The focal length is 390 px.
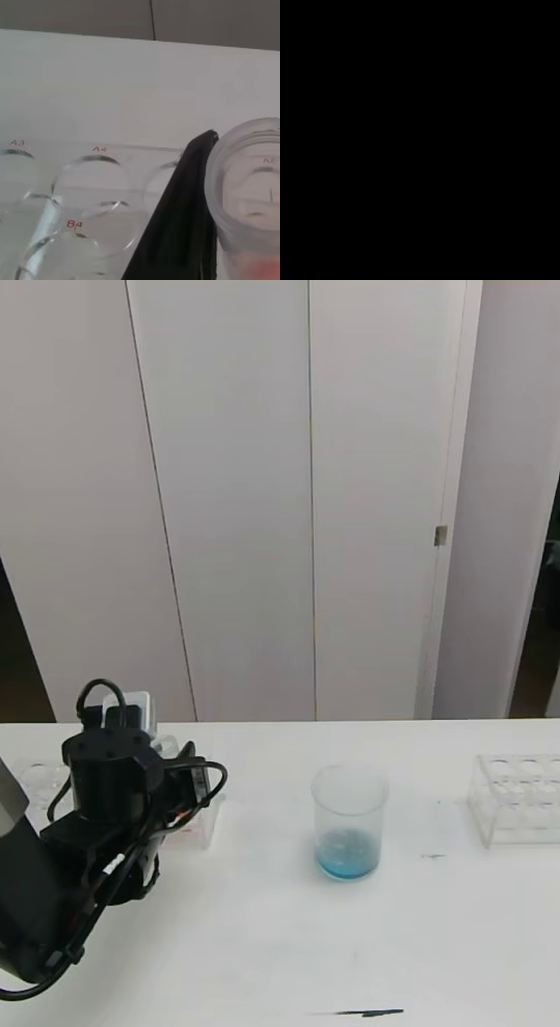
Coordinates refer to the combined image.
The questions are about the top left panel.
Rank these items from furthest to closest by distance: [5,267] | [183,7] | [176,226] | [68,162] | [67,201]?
[183,7] > [68,162] > [67,201] > [5,267] > [176,226]

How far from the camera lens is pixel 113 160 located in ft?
0.81

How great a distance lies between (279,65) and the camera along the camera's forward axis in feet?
0.95

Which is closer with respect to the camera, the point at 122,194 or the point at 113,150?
the point at 122,194

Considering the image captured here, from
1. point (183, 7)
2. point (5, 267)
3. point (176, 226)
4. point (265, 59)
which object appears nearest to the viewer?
point (176, 226)

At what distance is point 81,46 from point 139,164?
13.5 cm

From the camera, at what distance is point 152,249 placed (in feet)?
0.26

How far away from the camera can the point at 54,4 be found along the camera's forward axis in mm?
1076

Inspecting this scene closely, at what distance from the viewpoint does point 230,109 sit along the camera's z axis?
26.5cm

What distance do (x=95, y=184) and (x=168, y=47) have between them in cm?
14.0

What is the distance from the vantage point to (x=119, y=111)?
27.7 centimetres

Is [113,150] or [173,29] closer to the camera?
[113,150]

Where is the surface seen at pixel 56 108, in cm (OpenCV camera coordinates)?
(-5.5, -2.1, 28.7)

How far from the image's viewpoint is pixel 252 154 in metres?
0.10

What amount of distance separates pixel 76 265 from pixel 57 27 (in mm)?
1004

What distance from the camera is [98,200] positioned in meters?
0.23

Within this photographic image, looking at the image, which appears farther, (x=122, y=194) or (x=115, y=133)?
(x=115, y=133)

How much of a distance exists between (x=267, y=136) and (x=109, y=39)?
25.6 centimetres

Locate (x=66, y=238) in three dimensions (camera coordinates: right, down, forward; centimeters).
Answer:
(-3.7, 5.2, 21.4)

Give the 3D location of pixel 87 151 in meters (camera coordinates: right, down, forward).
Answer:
(-0.031, 0.007, 0.256)

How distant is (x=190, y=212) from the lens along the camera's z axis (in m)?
0.09

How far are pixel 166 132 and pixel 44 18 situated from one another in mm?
936

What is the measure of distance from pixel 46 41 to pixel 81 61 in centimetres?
4.3
